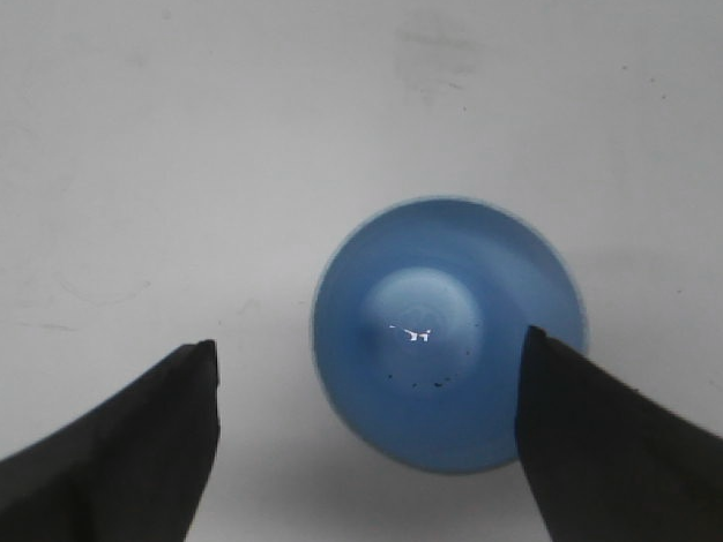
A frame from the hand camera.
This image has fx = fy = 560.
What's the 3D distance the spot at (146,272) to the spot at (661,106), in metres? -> Somewhere around 0.235m.
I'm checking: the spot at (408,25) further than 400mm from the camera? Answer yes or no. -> no
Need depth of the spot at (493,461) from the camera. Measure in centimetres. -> The camera is 15.2cm from the spot at (493,461).
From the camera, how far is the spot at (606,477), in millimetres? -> Estimated at 86mm.
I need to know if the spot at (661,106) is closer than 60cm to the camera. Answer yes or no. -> yes
